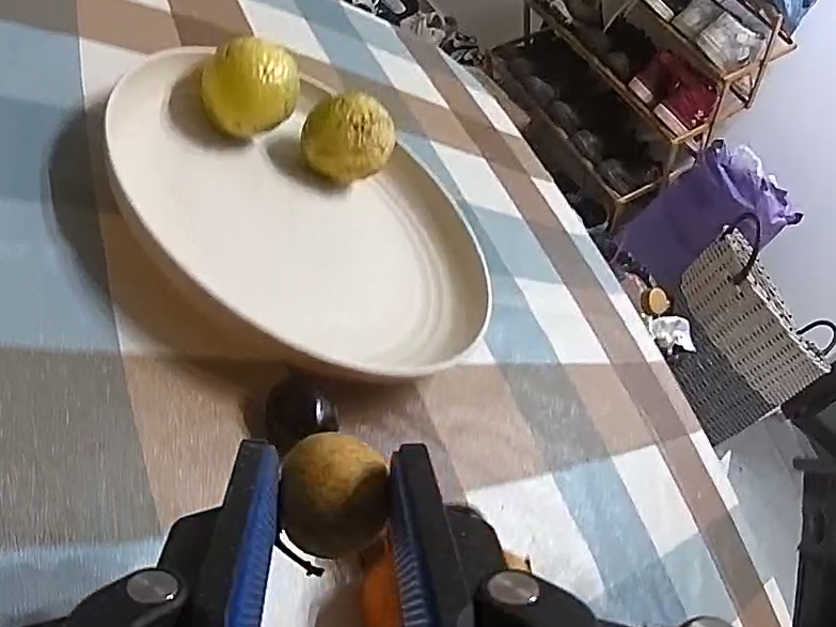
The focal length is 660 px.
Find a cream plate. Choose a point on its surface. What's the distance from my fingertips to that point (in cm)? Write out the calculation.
Where the fingertips would meet: at (331, 463), depth ≈ 13.1 cm
Cream plate: at (364, 280), depth ≈ 35.8 cm
Ahead = object depth - fingertip depth = 35.8 - 13.1 = 22.7 cm
Right of the fingertips ≈ 1.8 cm
Down from the fingertips ≈ -4.1 cm
Distance = sqrt(ahead^2 + right^2 + down^2) = sqrt(22.7^2 + 1.8^2 + (-4.1)^2) = 23.1 cm
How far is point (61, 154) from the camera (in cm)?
29.2
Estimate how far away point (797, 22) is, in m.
1.531
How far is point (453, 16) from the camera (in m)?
2.948
